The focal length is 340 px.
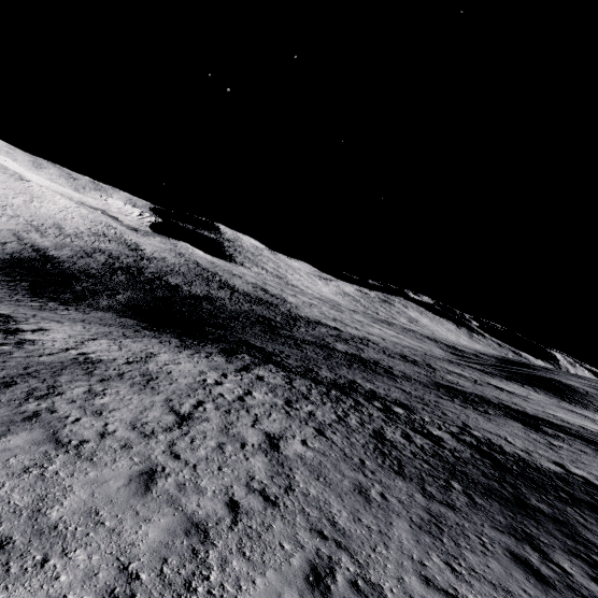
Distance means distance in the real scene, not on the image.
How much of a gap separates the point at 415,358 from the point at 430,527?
50991mm

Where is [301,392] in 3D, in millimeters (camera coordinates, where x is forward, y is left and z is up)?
(20507, -193, -5594)

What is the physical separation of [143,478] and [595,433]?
35225 mm

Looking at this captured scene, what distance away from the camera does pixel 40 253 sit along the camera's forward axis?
2692 inches

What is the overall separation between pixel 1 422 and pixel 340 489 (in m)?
8.76

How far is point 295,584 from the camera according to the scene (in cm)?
594

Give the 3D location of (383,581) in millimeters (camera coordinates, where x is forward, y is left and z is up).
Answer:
(6602, -1636, -5456)

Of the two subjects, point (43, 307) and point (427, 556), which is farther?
point (43, 307)

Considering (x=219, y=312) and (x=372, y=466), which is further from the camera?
(x=219, y=312)

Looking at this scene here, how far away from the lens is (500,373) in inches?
2728

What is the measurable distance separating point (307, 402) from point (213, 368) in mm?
6437

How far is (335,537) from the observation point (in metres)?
7.56

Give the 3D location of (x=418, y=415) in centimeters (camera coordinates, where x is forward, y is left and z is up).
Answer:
(2131, -752, -735)

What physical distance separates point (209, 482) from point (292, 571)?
2.99m

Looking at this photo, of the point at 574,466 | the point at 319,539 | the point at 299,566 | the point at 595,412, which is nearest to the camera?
the point at 299,566

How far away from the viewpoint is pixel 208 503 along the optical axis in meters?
7.50

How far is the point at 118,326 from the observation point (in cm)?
3277

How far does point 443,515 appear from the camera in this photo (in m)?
9.80

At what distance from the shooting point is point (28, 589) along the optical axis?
459 cm

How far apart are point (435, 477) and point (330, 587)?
790 centimetres

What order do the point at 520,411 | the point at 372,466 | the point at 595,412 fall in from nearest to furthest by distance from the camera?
the point at 372,466
the point at 520,411
the point at 595,412

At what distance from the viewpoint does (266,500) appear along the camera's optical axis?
8.25m
